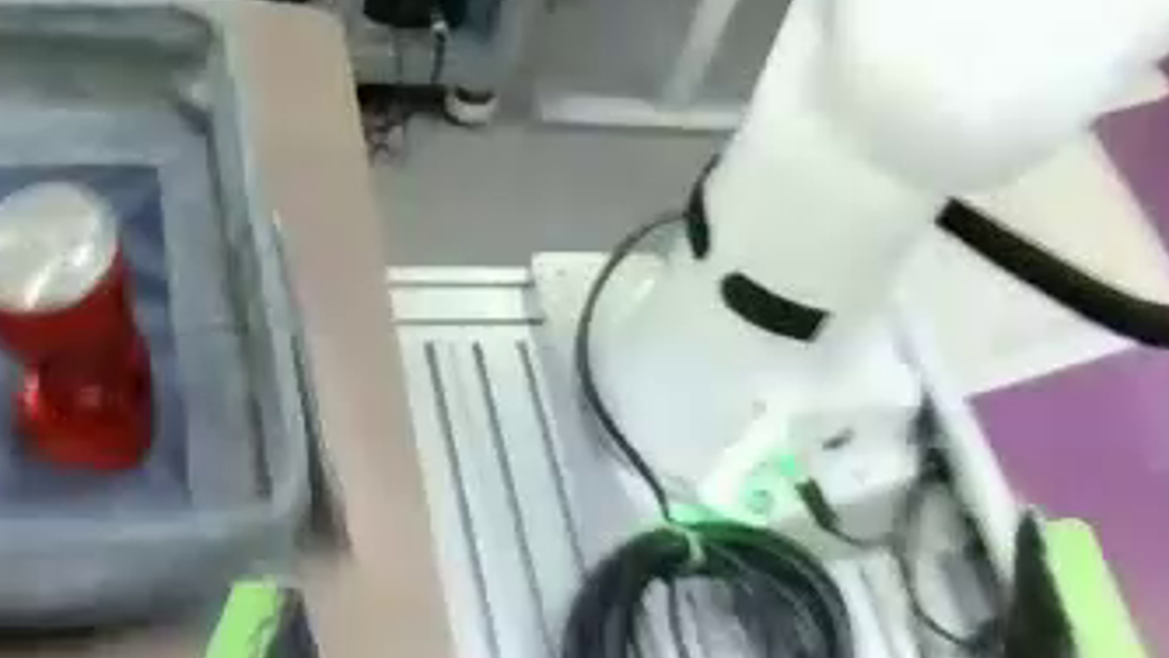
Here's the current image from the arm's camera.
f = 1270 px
What would you say the width of the red can at x=47, y=243 is?

0.048 meters

Tell me the distance from the viewpoint to the red can at x=47, y=243.

0.413 meters

